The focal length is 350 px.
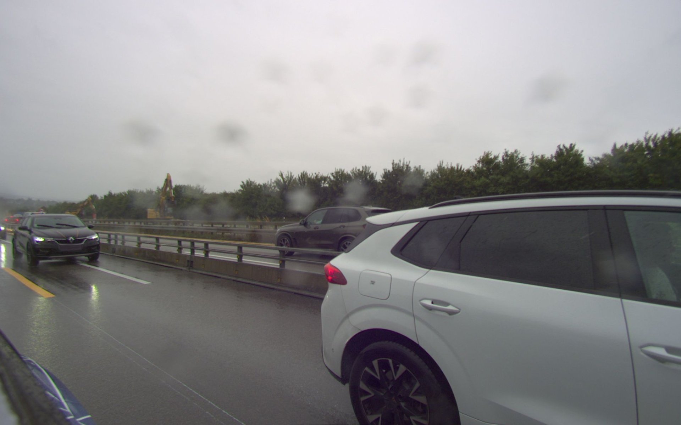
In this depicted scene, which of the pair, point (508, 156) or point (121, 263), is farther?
point (508, 156)

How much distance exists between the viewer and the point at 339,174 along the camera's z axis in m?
51.9

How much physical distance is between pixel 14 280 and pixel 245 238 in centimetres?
1280

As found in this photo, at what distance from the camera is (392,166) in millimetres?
44554

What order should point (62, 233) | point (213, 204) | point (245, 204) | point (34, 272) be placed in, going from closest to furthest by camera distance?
1. point (34, 272)
2. point (62, 233)
3. point (245, 204)
4. point (213, 204)

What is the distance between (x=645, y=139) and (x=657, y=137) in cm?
74

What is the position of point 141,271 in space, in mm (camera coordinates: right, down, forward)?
(-6297, 1918, 11501)

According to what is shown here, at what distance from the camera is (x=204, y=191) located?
77.1 m

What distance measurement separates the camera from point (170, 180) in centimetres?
5663

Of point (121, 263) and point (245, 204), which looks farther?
point (245, 204)

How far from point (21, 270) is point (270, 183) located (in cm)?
5320

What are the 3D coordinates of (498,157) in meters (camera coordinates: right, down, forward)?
(17.30, -5.54, 37.47)

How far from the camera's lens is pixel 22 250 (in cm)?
1126

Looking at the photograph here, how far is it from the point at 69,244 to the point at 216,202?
61.9 meters

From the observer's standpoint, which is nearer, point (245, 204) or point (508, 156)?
point (508, 156)

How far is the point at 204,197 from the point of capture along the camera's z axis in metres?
76.6

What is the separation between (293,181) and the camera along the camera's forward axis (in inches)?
2207

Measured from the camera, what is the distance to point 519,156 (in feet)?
117

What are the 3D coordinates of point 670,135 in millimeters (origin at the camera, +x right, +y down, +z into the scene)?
(26893, -5955, 28356)

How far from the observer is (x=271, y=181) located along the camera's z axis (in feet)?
205

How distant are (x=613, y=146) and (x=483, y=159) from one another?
11.0 metres

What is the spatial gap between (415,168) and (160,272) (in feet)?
130

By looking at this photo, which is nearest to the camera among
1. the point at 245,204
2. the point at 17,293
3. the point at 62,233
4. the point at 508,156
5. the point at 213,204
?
the point at 17,293
